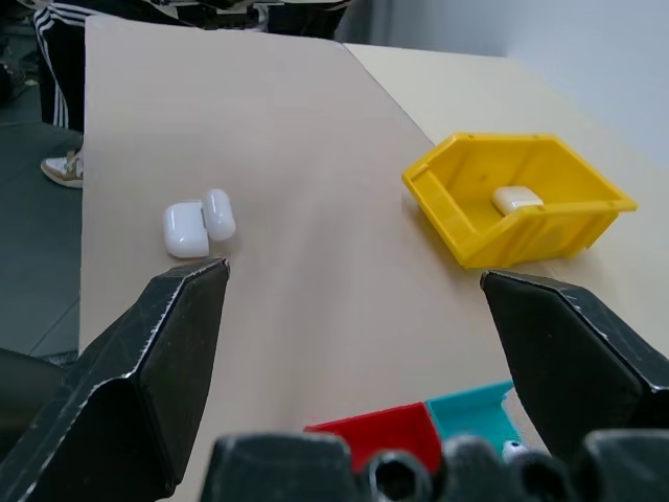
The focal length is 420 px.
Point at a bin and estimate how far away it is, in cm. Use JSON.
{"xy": [465, 232], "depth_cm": 33.9}
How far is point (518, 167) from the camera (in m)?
0.443
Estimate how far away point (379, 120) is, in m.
0.536
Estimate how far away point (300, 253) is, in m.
0.337
